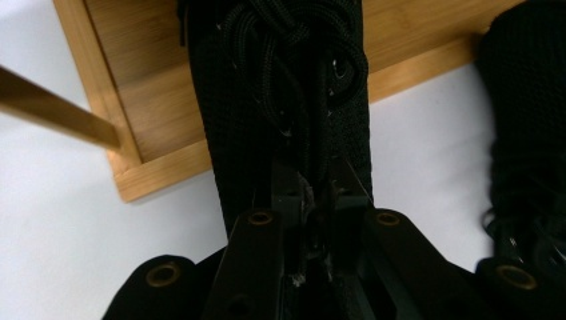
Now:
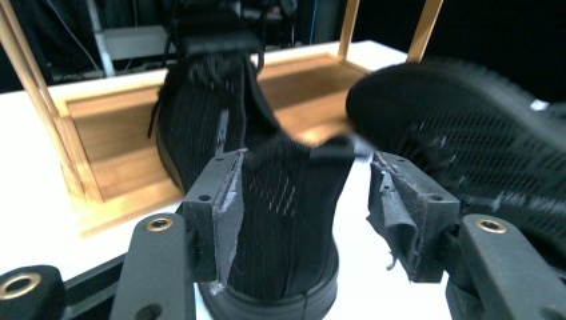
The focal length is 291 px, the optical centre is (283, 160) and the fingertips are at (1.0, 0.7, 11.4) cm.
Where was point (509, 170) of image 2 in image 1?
out of view
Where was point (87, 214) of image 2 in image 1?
[128, 177]
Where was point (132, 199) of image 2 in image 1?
[174, 162]
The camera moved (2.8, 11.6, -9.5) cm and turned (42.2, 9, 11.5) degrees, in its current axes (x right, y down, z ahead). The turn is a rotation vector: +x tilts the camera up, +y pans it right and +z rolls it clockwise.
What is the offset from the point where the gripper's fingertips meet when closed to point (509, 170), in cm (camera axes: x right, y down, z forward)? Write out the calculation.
Match in image 1: out of view, so can't triangulate
Estimated depth ≈ 21.1 cm
Right of the camera ≈ 16.6 cm
Down from the camera ≈ 0.7 cm
From the fingertips = (right, down, depth) - fingertips = (16.6, 0.7, 21.1) - (1.0, 0.7, 11.4) = (15.6, 0.0, 9.7) cm
Between the fingers? no
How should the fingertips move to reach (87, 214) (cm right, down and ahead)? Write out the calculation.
Match in image 1: (128, 177)
Lens distortion: small
Without the rotation = (128, 177) rotated by (-42.2, -9, -11.5) degrees = (-5, 556)
Shift in y = 556 - 214 = 342 px
Pixels from centre = 556 - 160 = 396 px
Depth = (focal length × move down - pixels from centre × move ahead) / shift = (291 × 11.6 - 396 × (-9.5)) / 342 = (3375.6 - (-3762)) / 342 = 7137.6 / 342 = 20.9 cm
Right of the camera = (x - centre x) × depth / focal length = (87 - 283) × 20.9 / 291 = -14.1 cm
Down from the camera = (y - centre y) × depth / focal length = (214 - 160) × 20.9 / 291 = 3.9 cm
From the fingertips = (right, down, depth) - fingertips = (-14.1, 3.9, 20.9) - (1.0, 0.7, 11.4) = (-15.1, 3.2, 9.5) cm
Between the fingers? no
